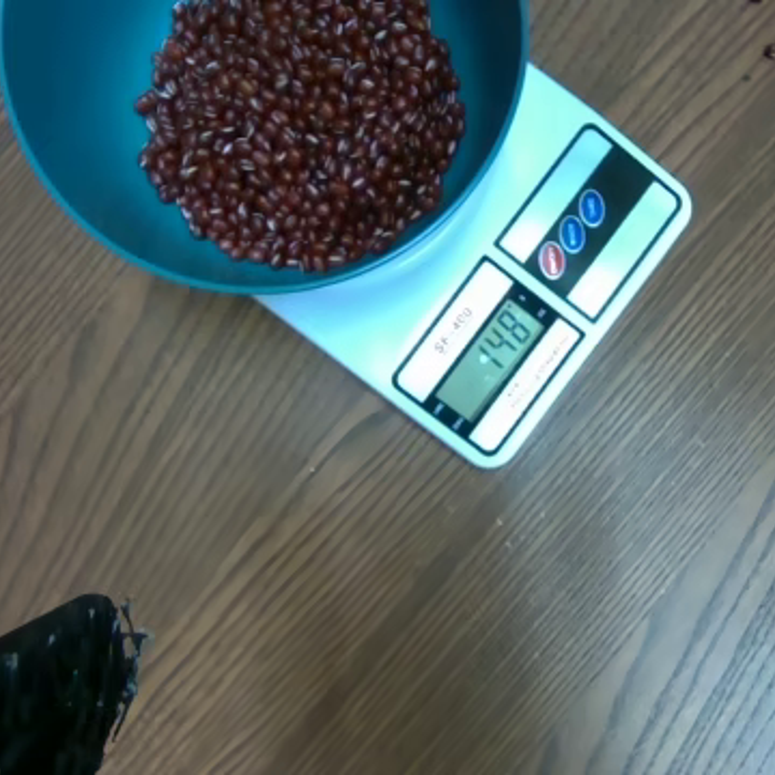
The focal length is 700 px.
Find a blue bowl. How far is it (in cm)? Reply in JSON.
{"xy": [74, 44], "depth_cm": 24.5}
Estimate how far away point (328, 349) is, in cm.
29.7
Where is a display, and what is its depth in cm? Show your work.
Location: (511, 334)
Opposite edges: (453, 410), (527, 312)
Size in pixels = √((527 − 453)² + (410 − 312)²) = 123 px
Physical size ≈ 5.3 cm
Depth = focal length × physical size / size in pixels = 700 × 5.3 / 123 = 30.2 cm
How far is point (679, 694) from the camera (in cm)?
31.3
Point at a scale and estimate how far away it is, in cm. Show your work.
Location: (468, 330)
Opposite edges: (377, 390), (593, 110)
Size in pixels = √((593 − 377)² + (390 − 110)²) = 354 px
Physical size ≈ 15.2 cm
Depth = focal length × physical size / size in pixels = 700 × 15.2 / 354 = 30.1 cm
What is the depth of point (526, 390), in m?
0.302
